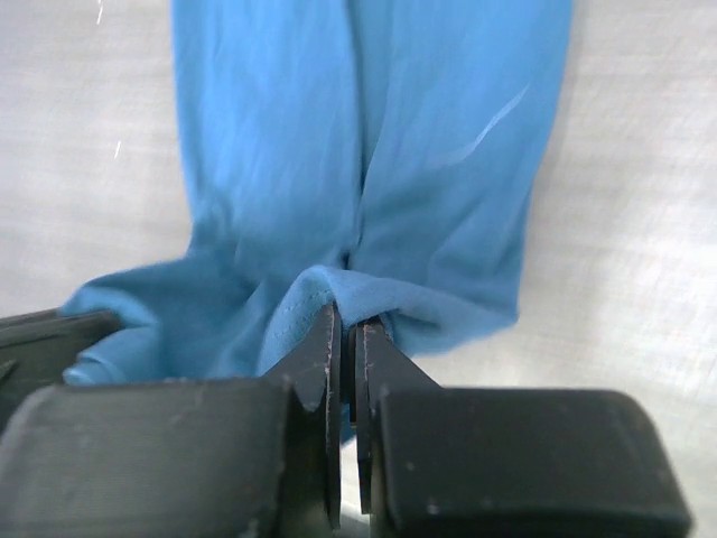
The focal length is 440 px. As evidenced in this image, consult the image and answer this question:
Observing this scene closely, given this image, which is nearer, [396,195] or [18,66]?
[396,195]

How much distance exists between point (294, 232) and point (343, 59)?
105 mm

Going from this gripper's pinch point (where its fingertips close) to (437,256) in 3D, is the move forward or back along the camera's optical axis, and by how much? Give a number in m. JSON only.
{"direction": "forward", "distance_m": 0.093}

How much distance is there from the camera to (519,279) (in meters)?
0.227

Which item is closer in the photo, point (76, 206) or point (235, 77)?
point (235, 77)

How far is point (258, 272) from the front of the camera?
0.280 meters

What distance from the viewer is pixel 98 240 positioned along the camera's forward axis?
13.89 inches

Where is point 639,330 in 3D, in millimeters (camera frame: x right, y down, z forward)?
(138, 30, 215)

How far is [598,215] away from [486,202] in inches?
2.15

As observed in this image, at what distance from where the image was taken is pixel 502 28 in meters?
0.222

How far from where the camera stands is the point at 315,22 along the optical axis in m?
0.256

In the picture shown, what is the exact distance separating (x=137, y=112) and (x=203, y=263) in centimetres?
15.7

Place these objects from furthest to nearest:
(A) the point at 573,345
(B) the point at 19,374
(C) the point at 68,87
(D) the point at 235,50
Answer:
(C) the point at 68,87 > (D) the point at 235,50 > (A) the point at 573,345 > (B) the point at 19,374

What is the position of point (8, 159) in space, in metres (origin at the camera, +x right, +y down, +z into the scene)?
(-0.314, -0.097, 0.387)

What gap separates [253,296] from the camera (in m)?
0.260

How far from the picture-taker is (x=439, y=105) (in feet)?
0.778

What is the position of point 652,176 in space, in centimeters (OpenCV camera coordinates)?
(13.9, -4.4, 20.7)

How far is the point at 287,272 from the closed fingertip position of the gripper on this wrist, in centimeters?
13.3

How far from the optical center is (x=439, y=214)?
24.4cm

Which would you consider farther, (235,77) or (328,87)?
(235,77)

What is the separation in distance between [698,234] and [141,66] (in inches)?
14.35

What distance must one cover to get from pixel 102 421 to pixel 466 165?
8.87 inches

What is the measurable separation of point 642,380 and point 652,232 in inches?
2.88

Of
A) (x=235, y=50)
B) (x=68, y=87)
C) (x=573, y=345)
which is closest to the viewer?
(x=573, y=345)

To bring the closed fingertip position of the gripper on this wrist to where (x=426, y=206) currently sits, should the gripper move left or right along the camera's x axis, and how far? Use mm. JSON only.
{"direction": "right", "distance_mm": 40}

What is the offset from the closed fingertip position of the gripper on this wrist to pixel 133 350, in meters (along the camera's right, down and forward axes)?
(-0.086, 0.014, 0.022)

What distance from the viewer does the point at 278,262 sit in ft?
0.915
